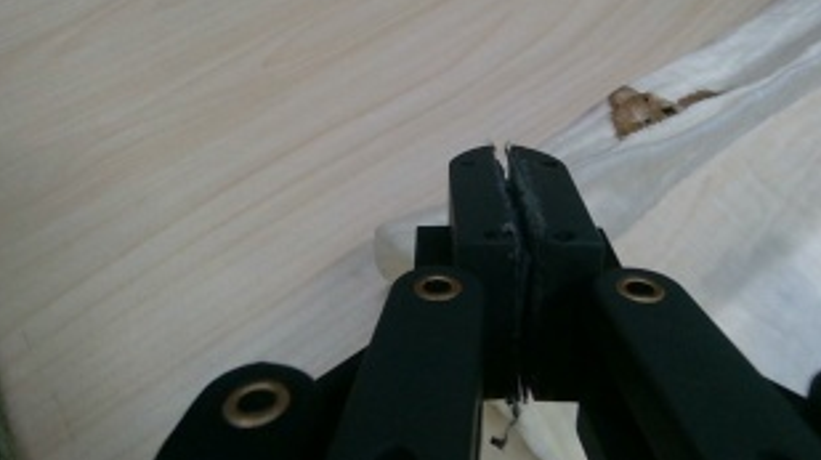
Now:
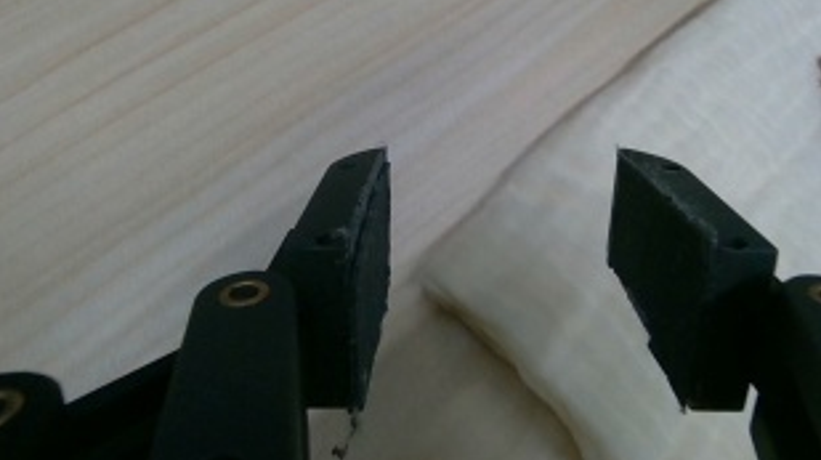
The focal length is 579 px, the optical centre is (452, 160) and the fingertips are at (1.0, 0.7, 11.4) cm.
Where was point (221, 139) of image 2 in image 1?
[314, 255]
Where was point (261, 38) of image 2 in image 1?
[343, 183]
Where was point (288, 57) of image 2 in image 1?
[361, 197]
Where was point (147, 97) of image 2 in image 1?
[265, 223]
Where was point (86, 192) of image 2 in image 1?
[224, 289]
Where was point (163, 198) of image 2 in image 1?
[275, 294]
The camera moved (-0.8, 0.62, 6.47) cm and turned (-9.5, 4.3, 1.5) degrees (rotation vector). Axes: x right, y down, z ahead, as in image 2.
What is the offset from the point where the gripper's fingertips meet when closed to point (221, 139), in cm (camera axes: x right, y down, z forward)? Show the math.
Same point in image 1: (314, 255)
Lens distortion: small
Corrected for the turn = (314, 255) rotated by (9.5, -4.3, -1.5) degrees = (271, 163)
Parallax in x = 271 - 221 = 50 px
Pixels from centre = 271 - 452 = -181 px
Depth = (focal length * move right - pixels from centre * move ahead) / parallax = (579 * (-0.8) - (-181) * 6.47) / 50 = (-463.2 - (-1171.07)) / 50 = 707.87 / 50 = 14.2 cm
Right of the camera = (x - centre x) * depth / focal length = (221 - 452) * 14.2 / 579 = -5.7 cm
Down from the camera = (y - centre y) * depth / focal length = (139 - 160) * 14.2 / 579 = -0.5 cm
Offset = (right, down, depth) - fingertips = (-5.7, -0.5, 14.2) - (1.0, 0.7, 11.4) = (-6.7, -1.2, 2.8) cm
Would the fingertips close on that exact spot? no
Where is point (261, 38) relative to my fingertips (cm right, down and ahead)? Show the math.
Same point in image 1: (343, 183)
Lens distortion: small
Corrected for the turn = (343, 183) rotated by (9.5, -4.3, -1.5) degrees = (296, 90)
Parallax in y = 90 - 38 = 52 px
Pixels from centre = 90 - 160 = -70 px
Depth = (focal length * move down - pixels from centre * move ahead) / parallax = (579 * 0.62 - (-70) * 6.47) / 52 = (358.98 - (-452.9)) / 52 = 811.88 / 52 = 15.6 cm
Right of the camera = (x - centre x) * depth / focal length = (261 - 452) * 15.6 / 579 = -5.1 cm
Down from the camera = (y - centre y) * depth / focal length = (38 - 160) * 15.6 / 579 = -3.3 cm
Offset = (right, down, depth) - fingertips = (-5.1, -3.3, 15.6) - (1.0, 0.7, 11.4) = (-6.1, -4.0, 4.2) cm
Would the fingertips close on that exact spot? no
